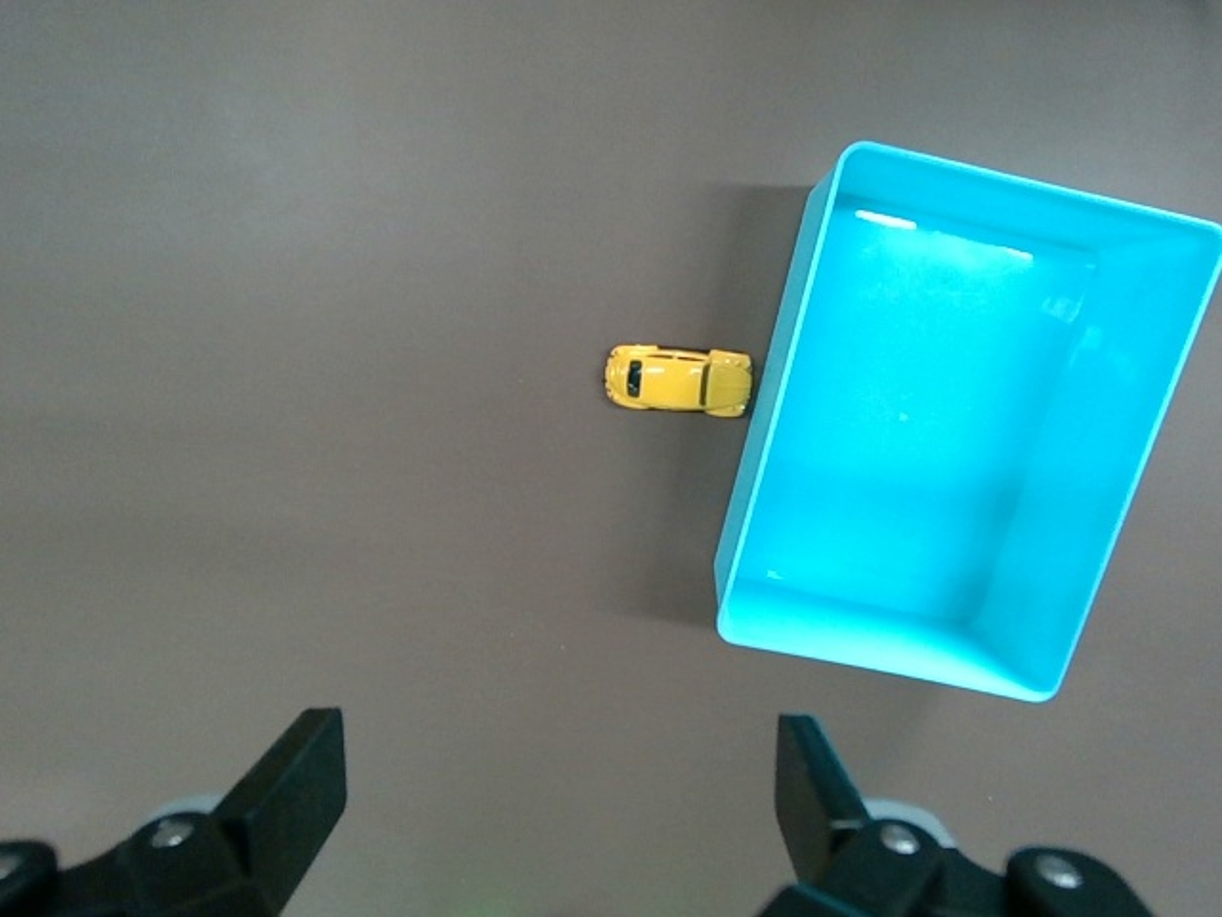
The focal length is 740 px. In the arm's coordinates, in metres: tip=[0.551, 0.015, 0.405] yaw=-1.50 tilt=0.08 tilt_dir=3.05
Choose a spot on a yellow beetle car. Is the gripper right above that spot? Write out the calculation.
Yellow beetle car: pixel (655, 377)
Going straight down, the gripper lands at: (602, 438)
Error right in the image ≈ 0.040 m
Error up in the image ≈ 0.048 m
Image right, in the arm's axes = (cos(yaw), sin(yaw)) = (cos(-1.50), sin(-1.50)) = (0.071, -0.997)
Image up, in the arm's axes = (-sin(yaw), cos(yaw)) = (0.997, 0.071)
Move = error right × image right + error up × image up = 0.040 × (0.071, -0.997) + 0.048 × (0.997, 0.071) = (0.051, -0.036) m
Target = tip + move = (0.551, 0.015) + (0.051, -0.036) = (0.602, -0.021) m
Distance to move = √(0.051² + (-0.036)²) = 0.062 m
Lined up (within 0.02 m)? 0.062 ≥ 0.02, so no
